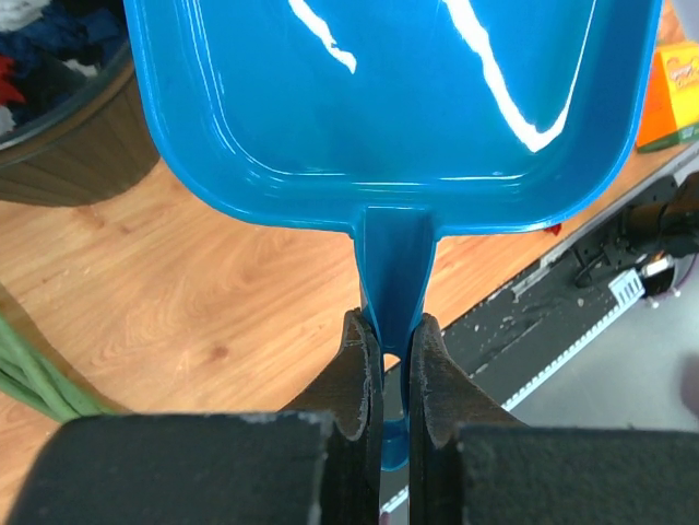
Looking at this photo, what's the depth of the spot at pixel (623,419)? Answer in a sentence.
The distance from the camera to the spot at pixel (623,419) is 586 millimetres.
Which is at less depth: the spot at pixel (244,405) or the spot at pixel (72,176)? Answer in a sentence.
In the comparison between the spot at pixel (244,405) and the spot at pixel (72,176), the closer to the camera is the spot at pixel (72,176).
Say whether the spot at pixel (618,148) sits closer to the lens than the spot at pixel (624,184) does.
yes
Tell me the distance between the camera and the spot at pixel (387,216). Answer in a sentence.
The spot at pixel (387,216) is at a depth of 121 millimetres.
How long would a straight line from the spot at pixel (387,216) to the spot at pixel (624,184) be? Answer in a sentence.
The spot at pixel (387,216) and the spot at pixel (624,184) are 607 millimetres apart.
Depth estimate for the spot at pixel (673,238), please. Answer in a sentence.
The depth of the spot at pixel (673,238) is 497 millimetres.
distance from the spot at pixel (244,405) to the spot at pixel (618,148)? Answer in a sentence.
Between the spot at pixel (244,405) and the spot at pixel (618,148), the distance is 438 millimetres.
